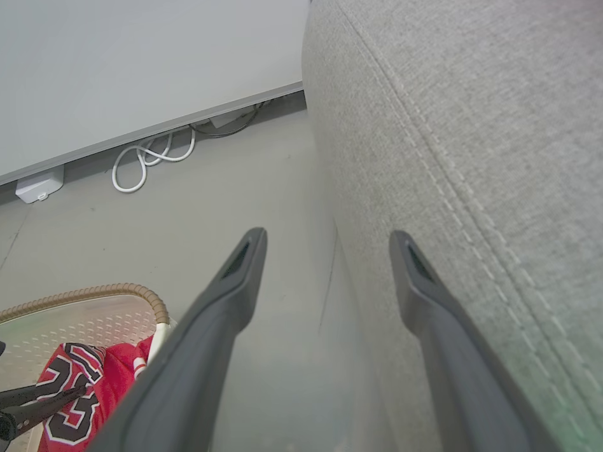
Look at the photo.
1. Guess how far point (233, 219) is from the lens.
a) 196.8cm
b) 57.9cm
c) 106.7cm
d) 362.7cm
b)
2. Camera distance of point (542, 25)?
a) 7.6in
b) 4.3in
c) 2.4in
b)
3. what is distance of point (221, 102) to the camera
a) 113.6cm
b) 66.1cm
b)
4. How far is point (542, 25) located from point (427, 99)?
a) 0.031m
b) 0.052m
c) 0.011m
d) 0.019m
b)
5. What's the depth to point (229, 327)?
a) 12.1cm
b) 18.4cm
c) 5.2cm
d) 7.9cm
d)
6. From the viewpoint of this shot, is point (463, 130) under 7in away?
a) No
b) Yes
b)
